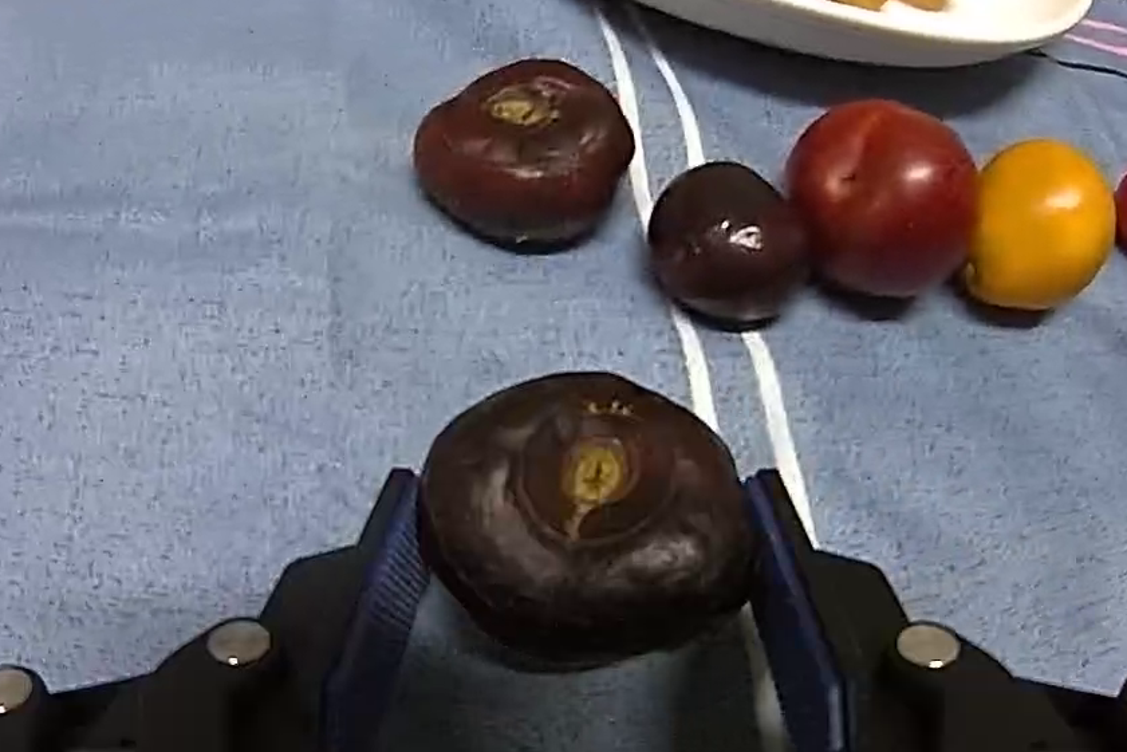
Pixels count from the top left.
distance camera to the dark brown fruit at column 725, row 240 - 147 millimeters.
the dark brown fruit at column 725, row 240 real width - 31 millimeters.
